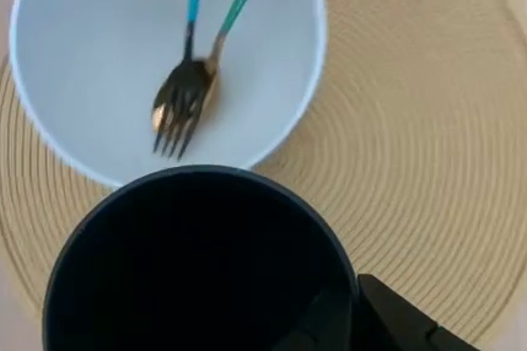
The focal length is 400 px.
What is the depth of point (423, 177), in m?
0.250
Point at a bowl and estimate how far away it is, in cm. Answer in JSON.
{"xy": [95, 48], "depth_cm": 22.2}
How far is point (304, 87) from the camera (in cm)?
19.0
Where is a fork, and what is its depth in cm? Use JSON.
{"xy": [184, 91], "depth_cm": 23.2}
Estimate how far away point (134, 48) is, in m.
0.237
